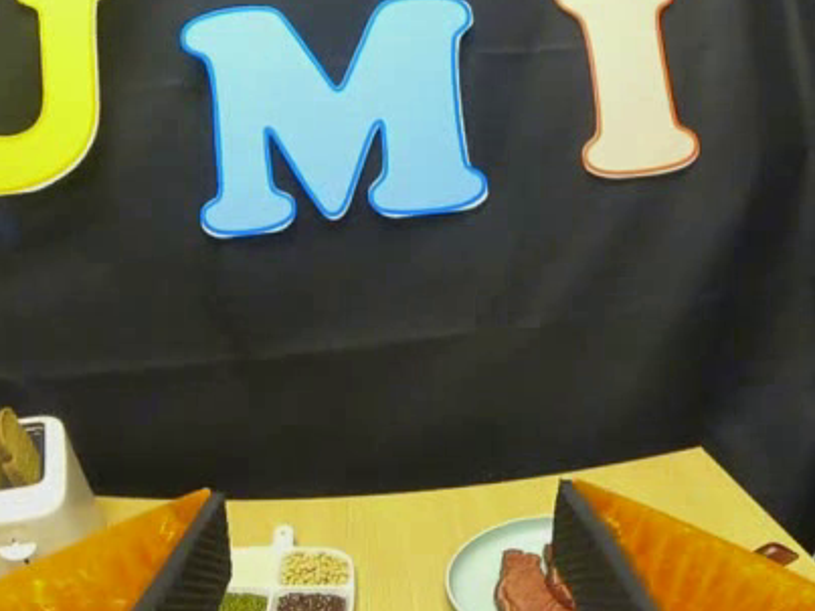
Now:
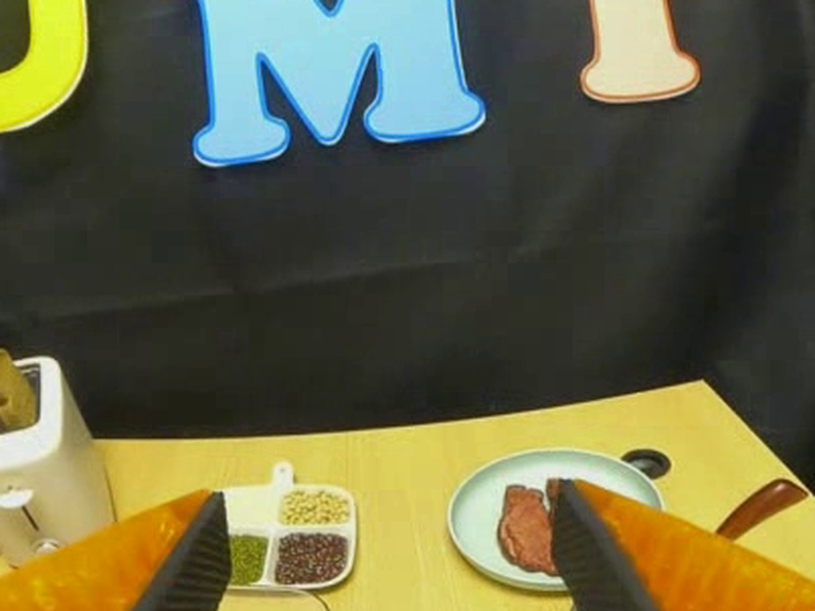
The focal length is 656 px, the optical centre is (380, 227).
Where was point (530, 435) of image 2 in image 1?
[528, 502]
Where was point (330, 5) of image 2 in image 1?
[337, 79]
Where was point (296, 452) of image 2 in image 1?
[296, 515]
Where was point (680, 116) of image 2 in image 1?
[680, 189]
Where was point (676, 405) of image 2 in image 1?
[673, 471]
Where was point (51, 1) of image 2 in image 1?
[64, 65]
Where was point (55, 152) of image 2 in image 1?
[64, 216]
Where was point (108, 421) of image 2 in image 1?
[110, 480]
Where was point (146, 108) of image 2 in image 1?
[155, 176]
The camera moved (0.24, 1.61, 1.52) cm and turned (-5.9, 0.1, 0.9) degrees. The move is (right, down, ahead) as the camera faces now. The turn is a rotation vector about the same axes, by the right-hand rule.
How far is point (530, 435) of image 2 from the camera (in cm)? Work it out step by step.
Same point in image 1: (528, 502)
Lens distortion: too large to triangulate
Depth ≈ 69.6 cm
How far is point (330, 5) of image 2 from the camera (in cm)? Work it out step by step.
Same point in image 1: (337, 79)
Lens distortion: too large to triangulate
Depth ≈ 71.5 cm
